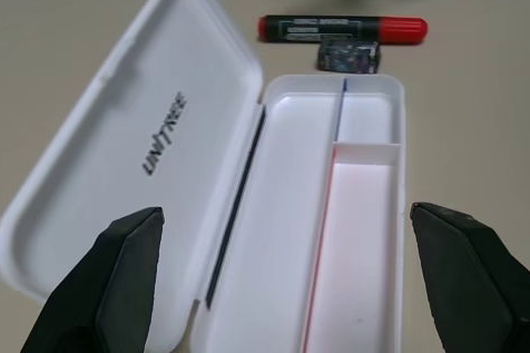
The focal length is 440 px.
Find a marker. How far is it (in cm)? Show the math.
Position in the image: (386, 29)
Endpoints: (258, 28), (426, 31)
Apparent size = sqrt((426 - 258)^2 + (31 - 28)^2) = 168 px
Physical size ≈ 12.7 cm
Distance from the camera = focal length * physical size / apparent size = 440 * 12.7 / 168 = 33.3 cm
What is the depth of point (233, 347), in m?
0.19
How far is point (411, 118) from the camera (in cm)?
27.2
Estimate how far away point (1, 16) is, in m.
0.45
